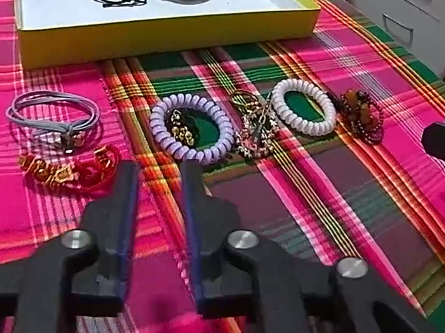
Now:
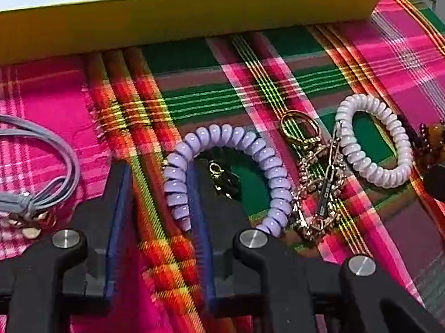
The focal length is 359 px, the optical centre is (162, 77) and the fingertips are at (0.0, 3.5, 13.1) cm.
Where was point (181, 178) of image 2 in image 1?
[161, 119]
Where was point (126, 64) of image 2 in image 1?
[127, 65]
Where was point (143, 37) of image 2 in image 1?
[139, 50]
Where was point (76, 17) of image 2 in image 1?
[97, 34]
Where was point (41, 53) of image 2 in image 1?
[72, 60]
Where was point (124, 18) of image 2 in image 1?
[127, 36]
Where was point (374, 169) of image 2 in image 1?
[299, 121]
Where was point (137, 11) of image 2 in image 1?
[136, 31]
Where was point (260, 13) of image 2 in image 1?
[221, 34]
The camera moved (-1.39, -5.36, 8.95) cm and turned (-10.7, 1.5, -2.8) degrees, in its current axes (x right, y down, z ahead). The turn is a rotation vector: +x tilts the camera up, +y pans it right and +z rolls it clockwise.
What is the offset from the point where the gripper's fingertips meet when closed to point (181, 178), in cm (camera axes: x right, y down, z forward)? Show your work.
Same point in image 1: (161, 119)
Lens distortion: small
Without the rotation = (161, 119) rotated by (10.7, -1.5, 2.8) degrees = (151, 51)
Shift in y = 51 - 178 = -127 px
Pixels from centre = 51 - 77 = -26 px
Depth = (focal length × move down - pixels from centre × move ahead) / shift = (359 × (-5.36) - (-26) × 8.95) / (-127) = (-1924.24 - (-232.7)) / (-127) = -1691.54 / (-127) = 13.3 cm
Right of the camera ≈ 0.7 cm
Down from the camera ≈ 3.9 cm
Offset = (right, down, depth) - fingertips = (0.7, 3.9, 13.3) - (0.0, 3.5, 13.1) = (0.7, 0.4, 0.2) cm
Between the fingers? yes
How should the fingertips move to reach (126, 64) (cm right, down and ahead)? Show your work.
Same point in image 1: (127, 65)
Lens distortion: small
Without the rotation = (127, 65) rotated by (10.7, -1.5, 2.8) degrees = (119, -5)
Shift in y = -5 - 64 = -69 px
Pixels from centre = -5 - 77 = -82 px
Depth = (focal length × move down - pixels from centre × move ahead) / shift = (359 × (-5.36) - (-82) × 8.95) / (-69) = (-1924.24 - (-733.9)) / (-69) = -1190.34 / (-69) = 17.3 cm
Right of the camera = (x - centre x) × depth / focal length = (126 - 162) × 17.3 / 359 = -1.7 cm
Down from the camera = (y - centre y) × depth / focal length = (64 - 77) × 17.3 / 359 = -0.6 cm
Offset = (right, down, depth) - fingertips = (-1.7, -0.6, 17.3) - (0.0, 3.5, 13.1) = (-1.7, -4.1, 4.2) cm
Between the fingers? no
